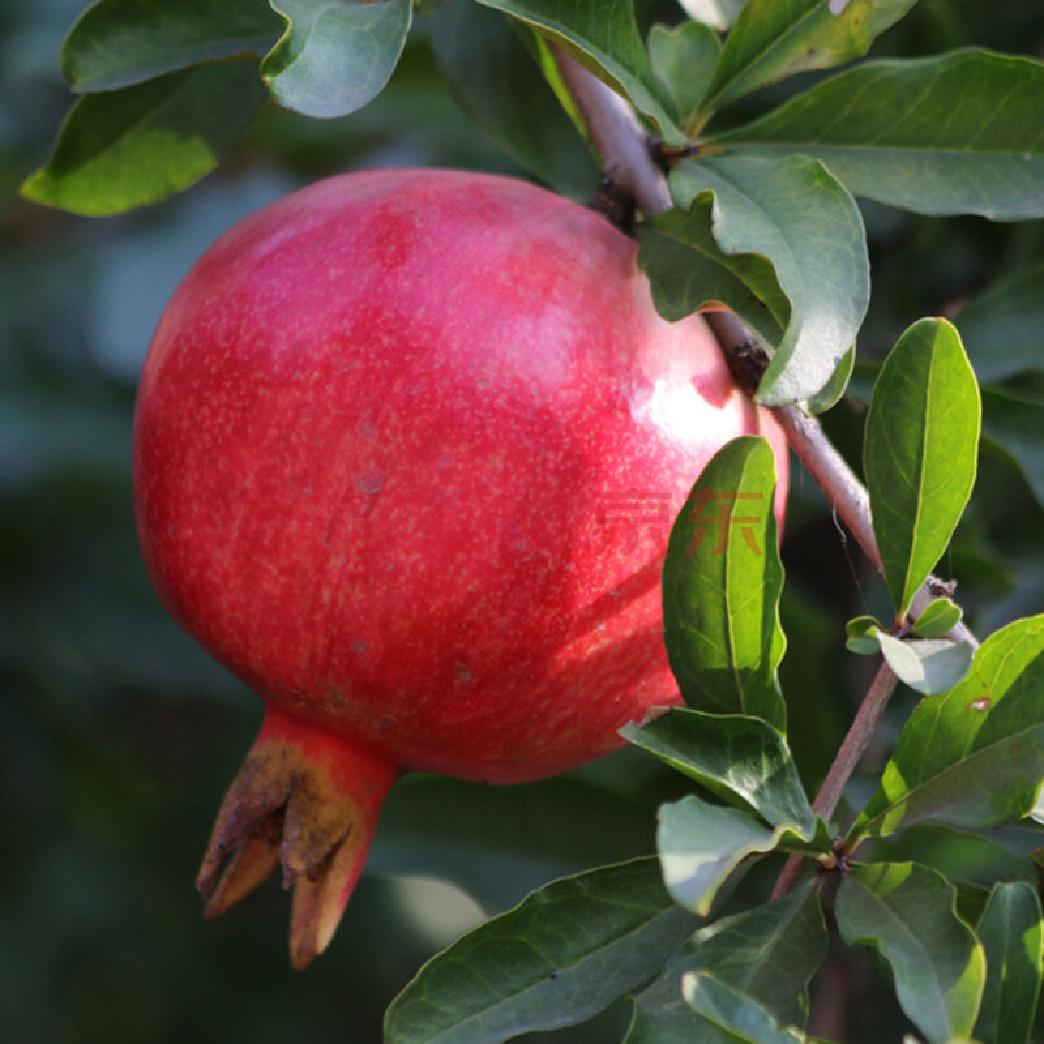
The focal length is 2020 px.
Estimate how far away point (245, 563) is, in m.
0.274
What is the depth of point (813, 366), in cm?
25.1
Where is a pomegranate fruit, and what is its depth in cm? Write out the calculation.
Position in the image: (414, 496)
Endpoints: (303, 959), (492, 176)
Apparent size = √((492 - 303)² + (959 - 176)²) = 805 px
Physical size ≈ 11.0 cm
Distance from the camera = focal length · physical size / apparent size = 2020 · 11.0 / 805 = 27.6 cm
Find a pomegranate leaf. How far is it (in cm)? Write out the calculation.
Position in the image: (920, 452)
Endpoints: (902, 619), (933, 319)
Apparent size = √((933 - 902)² + (619 - 319)²) = 302 px
Physical size ≈ 4.0 cm
Distance from the camera = focal length · physical size / apparent size = 2020 · 4.0 / 302 = 26.8 cm
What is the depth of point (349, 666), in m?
0.273
